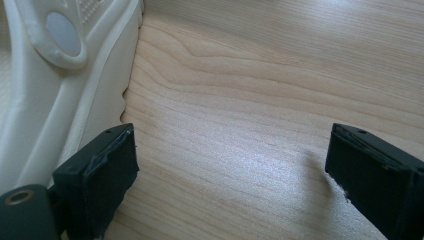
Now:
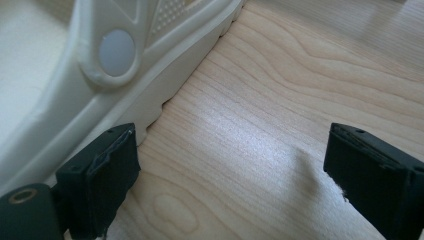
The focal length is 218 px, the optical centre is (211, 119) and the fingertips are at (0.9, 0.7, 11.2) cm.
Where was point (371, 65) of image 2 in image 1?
[249, 56]
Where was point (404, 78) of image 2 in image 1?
[277, 63]
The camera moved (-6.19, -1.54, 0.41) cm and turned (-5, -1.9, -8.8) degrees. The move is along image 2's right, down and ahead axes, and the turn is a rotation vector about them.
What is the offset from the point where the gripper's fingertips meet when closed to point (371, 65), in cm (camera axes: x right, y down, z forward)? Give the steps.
Match in image 1: (249, 56)
Lens distortion: small
With the camera's turn undone = (249, 56) rotated by (5, 1.9, 8.8) degrees = (269, 42)
Parallax in x = 269 - 371 = -102 px
Pixels from centre = 269 - 211 = 58 px
Depth = (focal length * move right - pixels from centre * move ahead) / parallax = (218 * (-6.19) - 58 * 0.41) / (-102) = (-1349.42 - 23.78) / (-102) = -1373.2 / (-102) = 13.5 cm
Right of the camera = (x - centre x) * depth / focal length = (371 - 211) * 13.5 / 218 = 9.9 cm
Down from the camera = (y - centre y) * depth / focal length = (65 - 119) * 13.5 / 218 = -3.3 cm
Offset = (right, down, depth) - fingertips = (9.9, -3.3, 13.5) - (0.9, 0.7, 11.2) = (9.0, -4.0, 2.3) cm
Between the fingers? no
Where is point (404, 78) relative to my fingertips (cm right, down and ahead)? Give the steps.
Match in image 1: (277, 63)
Lens distortion: small
With the camera's turn undone = (277, 63) rotated by (5, 1.9, 8.8) degrees = (296, 53)
Parallax in x = 296 - 404 = -108 px
Pixels from centre = 296 - 211 = 85 px
Depth = (focal length * move right - pixels from centre * move ahead) / parallax = (218 * (-6.19) - 85 * 0.41) / (-108) = (-1349.42 - 34.85) / (-108) = -1384.27 / (-108) = 12.8 cm
Right of the camera = (x - centre x) * depth / focal length = (404 - 211) * 12.8 / 218 = 11.3 cm
Down from the camera = (y - centre y) * depth / focal length = (78 - 119) * 12.8 / 218 = -2.4 cm
Offset = (right, down, depth) - fingertips = (11.3, -2.4, 12.8) - (0.9, 0.7, 11.2) = (10.4, -3.1, 1.6) cm
Between the fingers? no
